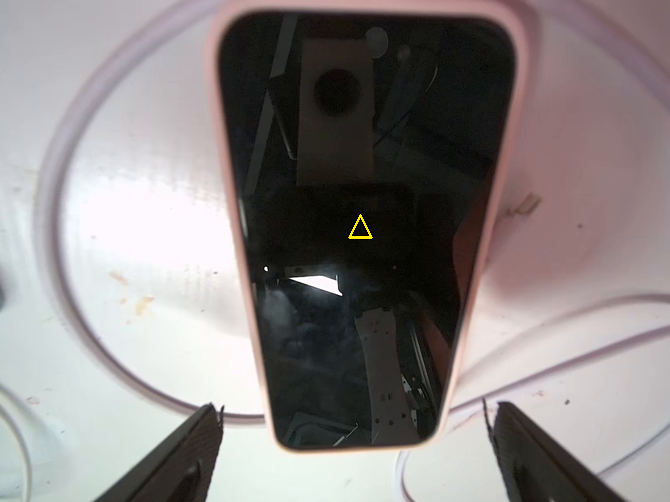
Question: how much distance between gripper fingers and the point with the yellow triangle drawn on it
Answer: roughly 5.9 cm

